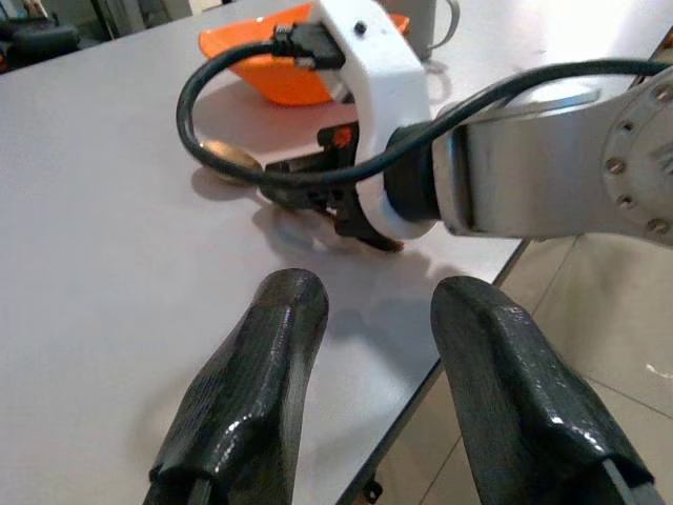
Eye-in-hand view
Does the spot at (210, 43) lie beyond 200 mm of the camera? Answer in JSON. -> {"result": true}
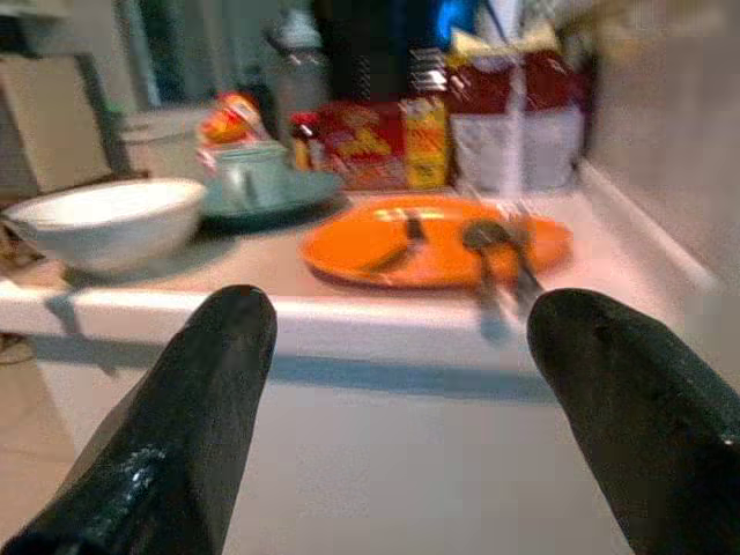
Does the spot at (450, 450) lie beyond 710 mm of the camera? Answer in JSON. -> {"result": false}
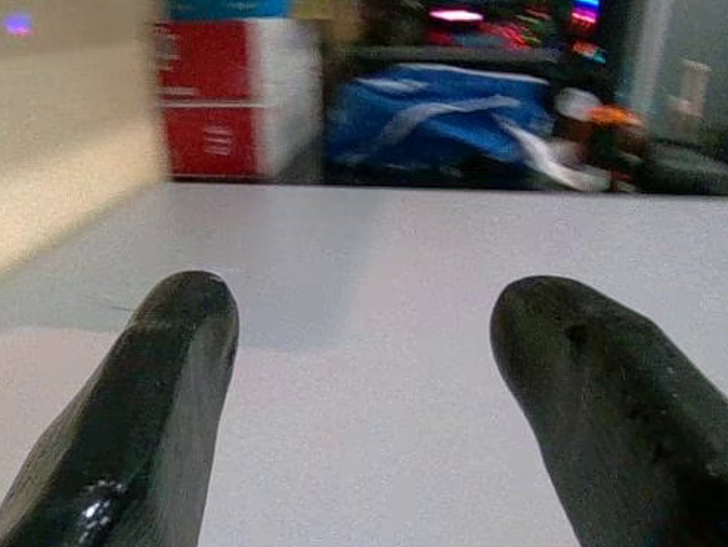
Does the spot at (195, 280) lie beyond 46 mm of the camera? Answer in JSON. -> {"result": true}
